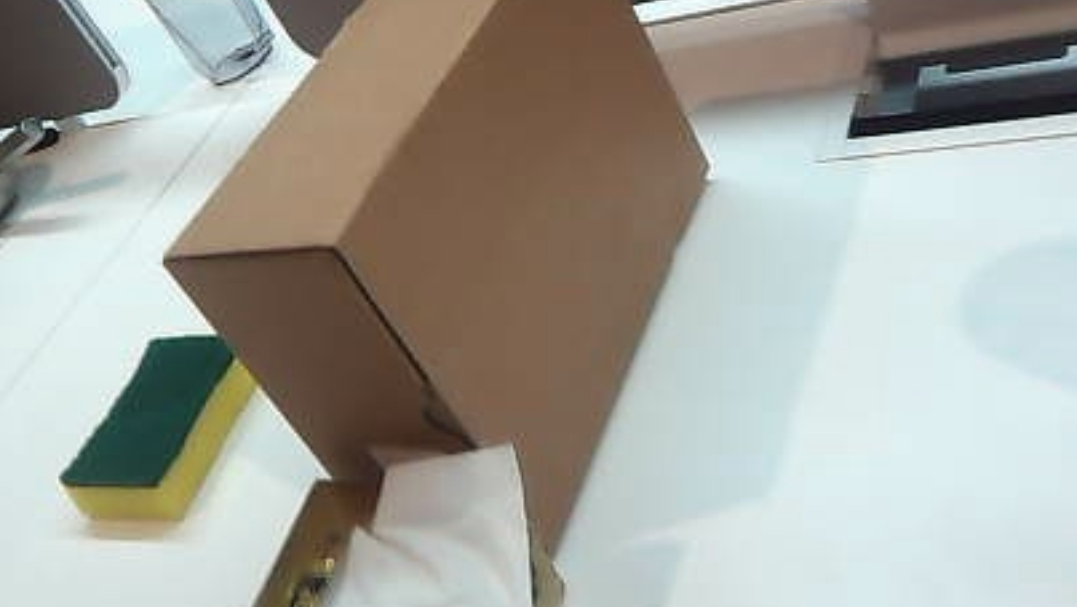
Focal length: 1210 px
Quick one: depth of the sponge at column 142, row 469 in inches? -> approx. 24.1in
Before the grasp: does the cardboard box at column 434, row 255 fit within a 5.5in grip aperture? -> nope
